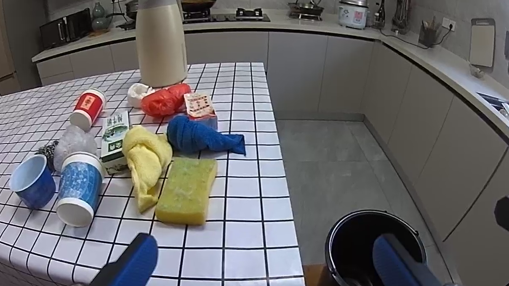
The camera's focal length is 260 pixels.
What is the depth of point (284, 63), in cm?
178.1
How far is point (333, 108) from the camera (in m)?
2.049
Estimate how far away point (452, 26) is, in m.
1.374
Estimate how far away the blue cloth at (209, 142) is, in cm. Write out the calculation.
Real size ≈ 12.3 cm
Endpoints: (167, 128), (243, 154)
Apparent size = √((243 - 167)² + (154 - 128)²) = 80 px
Depth = focal length × real size / apparent size = 260 × 12.3 / 80 = 40.0 cm
